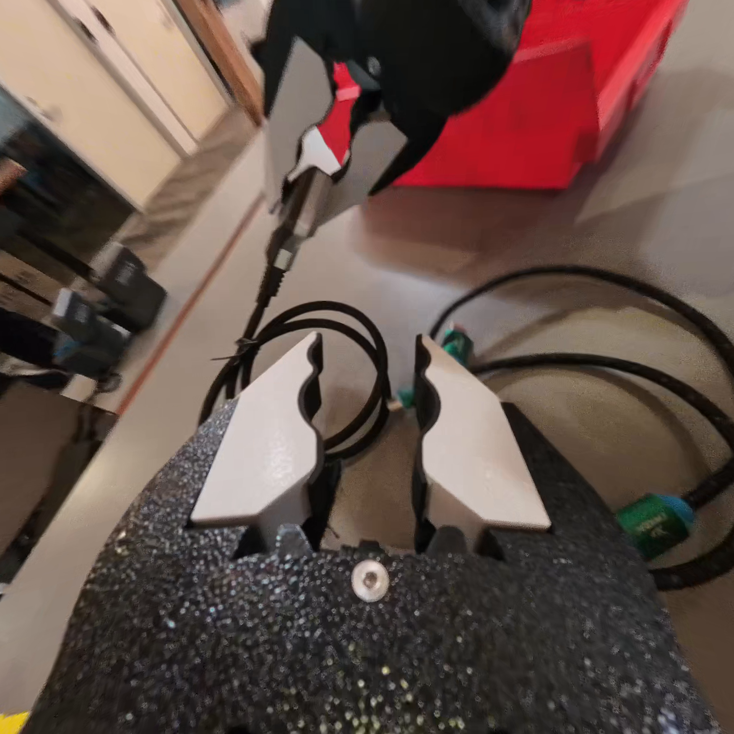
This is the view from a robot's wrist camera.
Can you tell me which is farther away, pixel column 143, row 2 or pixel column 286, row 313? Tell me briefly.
pixel column 143, row 2
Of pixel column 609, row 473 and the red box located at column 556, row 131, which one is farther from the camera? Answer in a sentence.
The red box located at column 556, row 131 sits farther back.
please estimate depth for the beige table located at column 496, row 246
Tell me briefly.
27 centimetres, roughly.
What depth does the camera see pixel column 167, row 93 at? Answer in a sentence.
I'd estimate 348 centimetres.
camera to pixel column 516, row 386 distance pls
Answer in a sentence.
The camera is 20 centimetres from pixel column 516, row 386.
